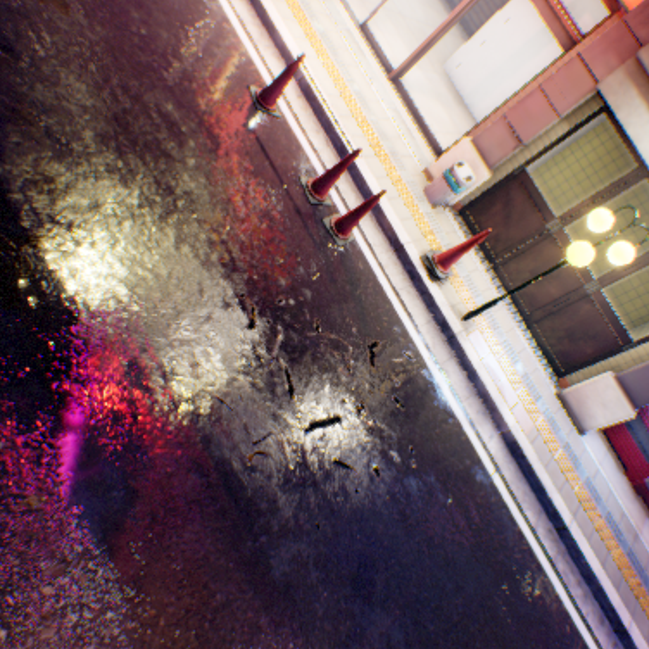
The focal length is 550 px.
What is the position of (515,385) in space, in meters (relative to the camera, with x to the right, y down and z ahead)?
(2.64, 0.84, 7.55)

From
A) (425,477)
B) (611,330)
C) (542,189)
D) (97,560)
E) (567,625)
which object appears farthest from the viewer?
(542,189)

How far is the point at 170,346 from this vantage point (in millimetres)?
4567

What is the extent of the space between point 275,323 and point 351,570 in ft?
7.65

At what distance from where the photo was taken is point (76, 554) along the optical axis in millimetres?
3485

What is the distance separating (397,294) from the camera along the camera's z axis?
707 centimetres

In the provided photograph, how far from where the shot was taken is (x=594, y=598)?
6.82m

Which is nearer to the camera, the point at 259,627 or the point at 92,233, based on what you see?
the point at 259,627

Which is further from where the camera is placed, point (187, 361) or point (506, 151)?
point (506, 151)

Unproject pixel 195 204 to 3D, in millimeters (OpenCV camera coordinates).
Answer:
(-1255, -1185, 5467)

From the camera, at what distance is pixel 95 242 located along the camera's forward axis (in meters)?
4.55

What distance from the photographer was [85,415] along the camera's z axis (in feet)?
12.8

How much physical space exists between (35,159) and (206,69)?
9.17 ft

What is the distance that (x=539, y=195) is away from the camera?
25.8 feet

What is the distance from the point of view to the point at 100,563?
140 inches

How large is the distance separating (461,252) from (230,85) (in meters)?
3.56

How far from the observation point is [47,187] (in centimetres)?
449

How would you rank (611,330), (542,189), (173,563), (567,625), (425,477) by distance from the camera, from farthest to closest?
(542,189) → (611,330) → (567,625) → (425,477) → (173,563)

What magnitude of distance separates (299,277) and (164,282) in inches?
63.6

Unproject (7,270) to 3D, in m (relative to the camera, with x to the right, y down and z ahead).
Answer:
(-2.24, -0.39, 3.99)

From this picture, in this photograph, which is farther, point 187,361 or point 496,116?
point 496,116

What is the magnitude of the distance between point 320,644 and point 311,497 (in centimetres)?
109

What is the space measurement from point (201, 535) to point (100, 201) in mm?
2863
